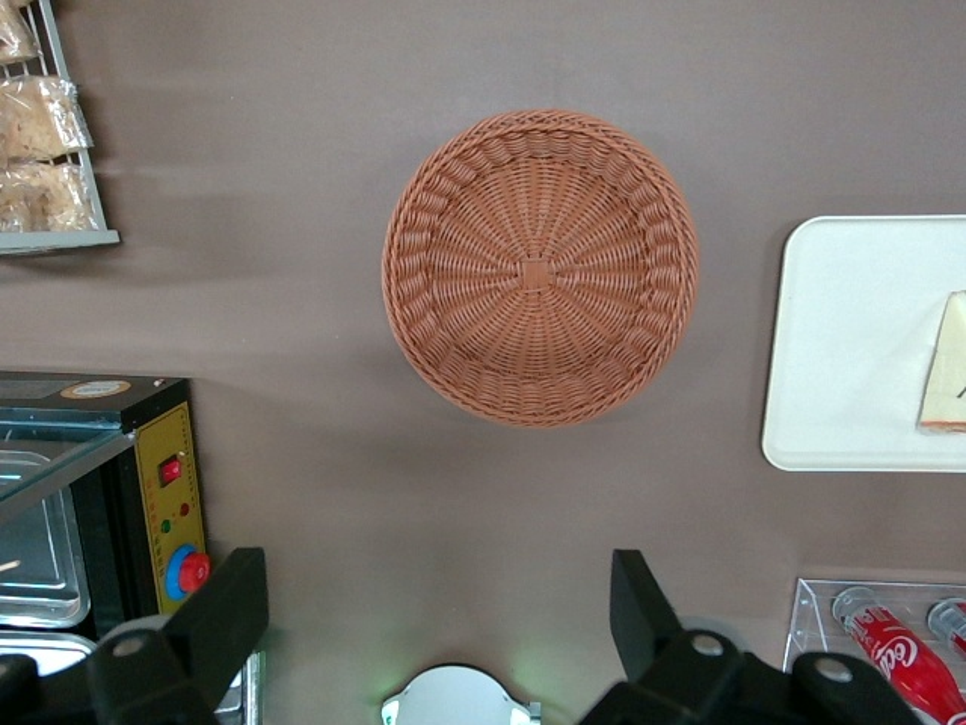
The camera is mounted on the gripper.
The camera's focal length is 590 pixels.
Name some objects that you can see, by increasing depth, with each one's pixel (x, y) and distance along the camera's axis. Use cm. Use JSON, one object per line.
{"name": "plastic-wrapped bread", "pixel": [41, 118], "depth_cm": 54.3}
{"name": "gray wire rack", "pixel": [50, 61], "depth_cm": 55.1}
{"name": "plastic-wrapped bread", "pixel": [33, 197], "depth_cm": 55.9}
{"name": "round wicker basket", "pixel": [539, 266], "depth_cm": 57.9}
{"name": "white rectangular tray", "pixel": [862, 299], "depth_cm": 58.2}
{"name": "red Coca-Cola bottle", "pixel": [918, 674], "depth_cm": 58.3}
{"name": "metal tray", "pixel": [43, 577], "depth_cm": 61.2}
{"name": "metal tray", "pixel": [53, 653], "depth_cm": 62.1}

